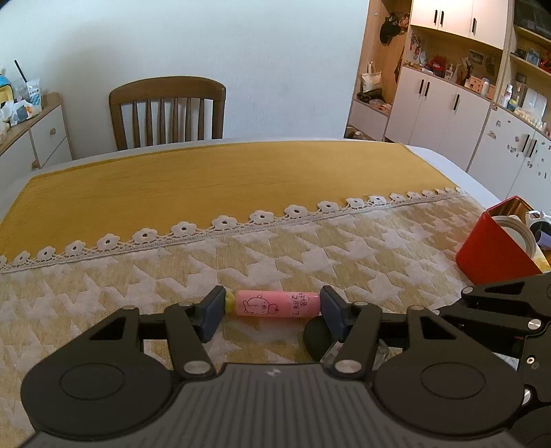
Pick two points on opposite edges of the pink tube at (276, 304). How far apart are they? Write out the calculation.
True span ≈ 1.6 cm
Opposite edges: (276, 317), (277, 291)
Apparent span = √((277 − 276)² + (317 − 291)²) = 26 px
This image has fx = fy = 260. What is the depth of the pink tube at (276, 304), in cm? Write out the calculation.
Distance = focal length × true span ÷ apparent span = 260 × 1.6 ÷ 26 = 16.0 cm
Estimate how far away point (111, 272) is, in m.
0.168
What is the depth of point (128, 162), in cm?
29.2
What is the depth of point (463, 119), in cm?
148.4
